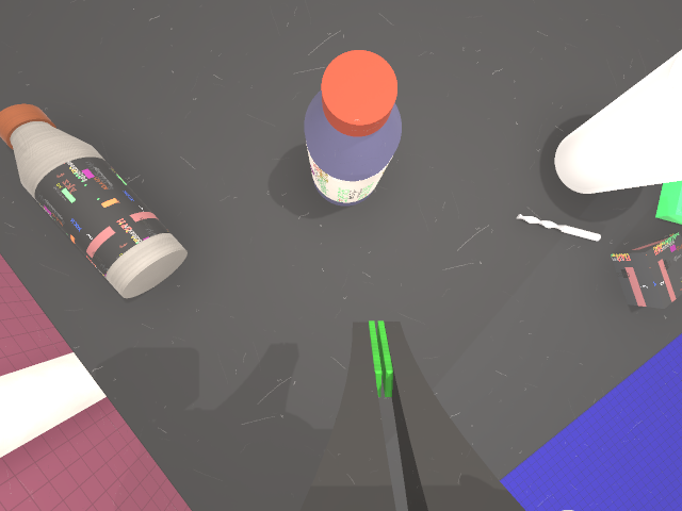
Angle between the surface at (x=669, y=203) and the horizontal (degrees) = 90
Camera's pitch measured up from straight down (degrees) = 3
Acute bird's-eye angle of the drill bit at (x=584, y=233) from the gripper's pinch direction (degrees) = 15
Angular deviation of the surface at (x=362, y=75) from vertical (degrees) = 90
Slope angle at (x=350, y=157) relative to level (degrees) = 66
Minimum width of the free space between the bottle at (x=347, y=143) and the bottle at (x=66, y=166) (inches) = 3.9
